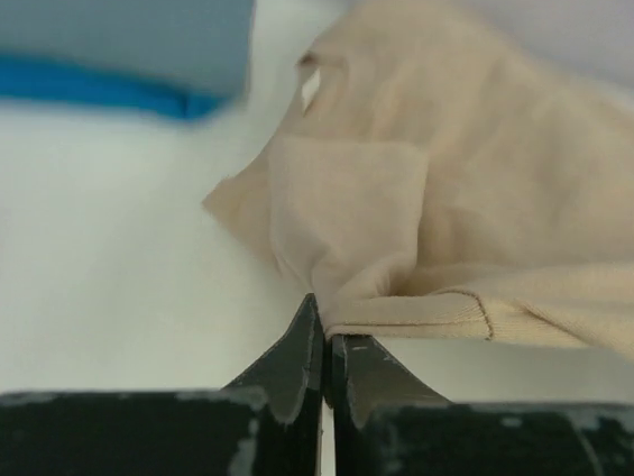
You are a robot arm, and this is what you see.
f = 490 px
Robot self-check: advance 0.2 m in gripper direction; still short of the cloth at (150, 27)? Yep
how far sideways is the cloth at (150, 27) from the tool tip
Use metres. left by 0.159
